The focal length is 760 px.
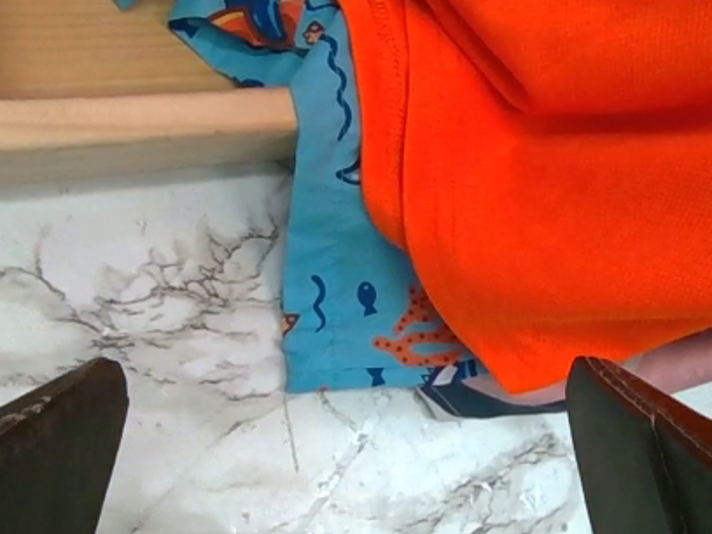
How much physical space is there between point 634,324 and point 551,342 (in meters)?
0.031

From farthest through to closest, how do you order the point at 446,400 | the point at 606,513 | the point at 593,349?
the point at 446,400 → the point at 593,349 → the point at 606,513

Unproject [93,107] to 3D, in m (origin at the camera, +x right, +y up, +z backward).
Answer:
(-0.083, 0.050, -0.243)

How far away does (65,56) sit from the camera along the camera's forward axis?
28.9 centimetres

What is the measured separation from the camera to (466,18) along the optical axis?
27.6 cm

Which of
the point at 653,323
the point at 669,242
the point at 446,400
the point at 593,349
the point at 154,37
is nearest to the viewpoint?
the point at 669,242

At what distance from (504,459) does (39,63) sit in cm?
26.6

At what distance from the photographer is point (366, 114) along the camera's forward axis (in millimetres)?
286

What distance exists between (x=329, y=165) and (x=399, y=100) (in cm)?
3.6

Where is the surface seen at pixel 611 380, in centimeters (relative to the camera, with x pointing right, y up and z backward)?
(4.3, -1.9, -12.6)

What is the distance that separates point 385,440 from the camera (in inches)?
13.25

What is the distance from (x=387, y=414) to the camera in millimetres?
339

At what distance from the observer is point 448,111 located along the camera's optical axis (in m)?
0.294

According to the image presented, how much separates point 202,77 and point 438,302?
13.2 centimetres

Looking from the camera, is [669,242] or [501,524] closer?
[669,242]

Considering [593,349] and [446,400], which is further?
[446,400]

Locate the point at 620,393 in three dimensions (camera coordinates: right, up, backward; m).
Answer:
(0.042, -0.020, -0.118)

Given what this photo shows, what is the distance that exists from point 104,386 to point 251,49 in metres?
0.211

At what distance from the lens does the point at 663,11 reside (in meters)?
0.231

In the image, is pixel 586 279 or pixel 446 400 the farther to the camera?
pixel 446 400

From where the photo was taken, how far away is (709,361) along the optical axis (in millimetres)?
273

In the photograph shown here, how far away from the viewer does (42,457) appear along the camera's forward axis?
0.367 feet

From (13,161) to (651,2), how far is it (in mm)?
207
